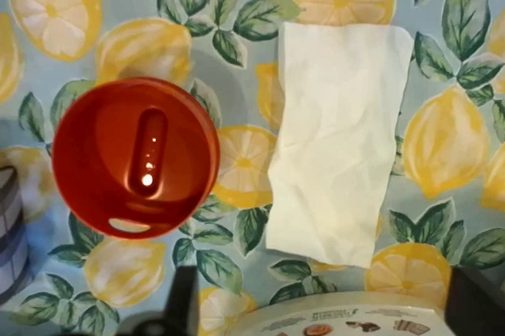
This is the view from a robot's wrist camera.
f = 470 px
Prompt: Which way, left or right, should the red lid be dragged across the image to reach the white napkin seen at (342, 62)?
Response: right

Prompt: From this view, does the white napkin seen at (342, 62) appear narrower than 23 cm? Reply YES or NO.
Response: YES

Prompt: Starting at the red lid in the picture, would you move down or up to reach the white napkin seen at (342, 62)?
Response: up

